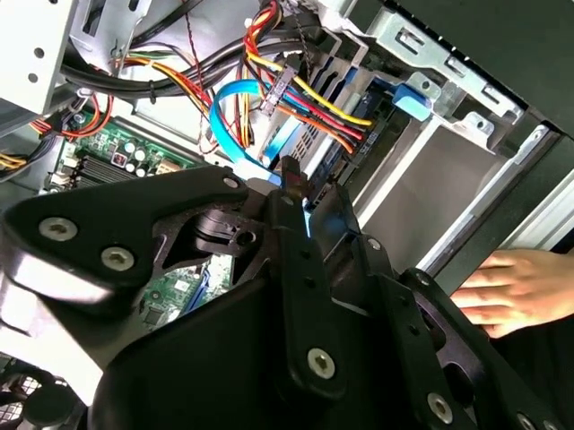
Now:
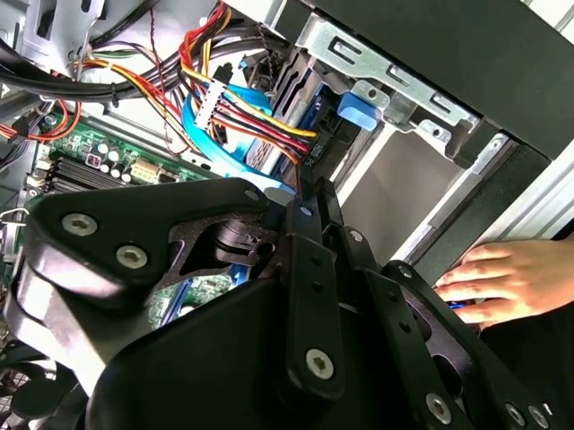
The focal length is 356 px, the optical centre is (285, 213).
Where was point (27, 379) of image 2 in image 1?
[36, 386]
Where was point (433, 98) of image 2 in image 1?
[484, 90]
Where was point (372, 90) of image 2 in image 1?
[426, 81]
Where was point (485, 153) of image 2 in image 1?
[527, 144]
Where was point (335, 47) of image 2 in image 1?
[401, 38]
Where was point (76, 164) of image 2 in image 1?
[101, 163]
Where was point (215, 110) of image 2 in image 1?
[281, 98]
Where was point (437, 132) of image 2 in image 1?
[481, 124]
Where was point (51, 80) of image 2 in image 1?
[96, 73]
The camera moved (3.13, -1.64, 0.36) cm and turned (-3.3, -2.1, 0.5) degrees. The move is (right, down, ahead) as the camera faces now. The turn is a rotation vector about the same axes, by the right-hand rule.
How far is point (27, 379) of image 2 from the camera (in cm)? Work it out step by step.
Same point in image 1: (36, 386)
Lens distortion: small
Corrected for the turn = (36, 386) rotated by (3.3, 2.1, -0.5) degrees = (62, 360)
Shift in x = 62 - 27 = 35 px
Pixels from centre = 62 - 285 = -223 px
Depth = (focal length * move right - pixels from centre * move ahead) / shift = (356 * 3.13 - (-223) * 0.36) / 35 = (1114.28 - (-80.28)) / 35 = 1194.56 / 35 = 34.1 cm
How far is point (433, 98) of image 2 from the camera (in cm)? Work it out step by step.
Same point in image 1: (484, 90)
Lens distortion: small
Corrected for the turn = (484, 90) rotated by (3.3, 2.1, -0.5) degrees = (505, 62)
Shift in x = 505 - 433 = 72 px
Pixels from centre = 505 - 285 = 220 px
Depth = (focal length * move right - pixels from centre * move ahead) / shift = (356 * 3.13 - 220 * 0.36) / 72 = (1114.28 - 79.2) / 72 = 1035.08 / 72 = 14.4 cm
